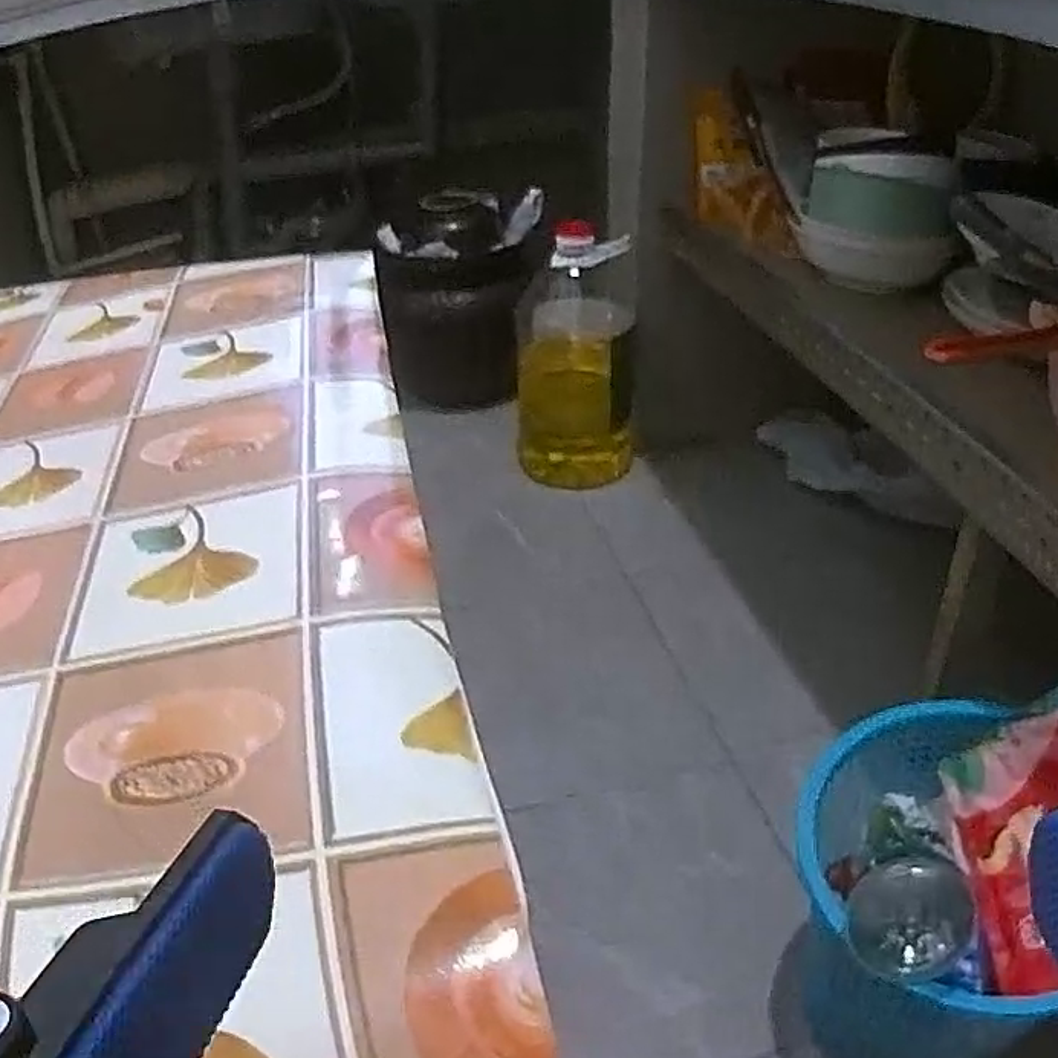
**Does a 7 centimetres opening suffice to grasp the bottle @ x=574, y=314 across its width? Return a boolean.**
false

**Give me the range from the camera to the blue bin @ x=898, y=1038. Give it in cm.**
around 53.6 centimetres

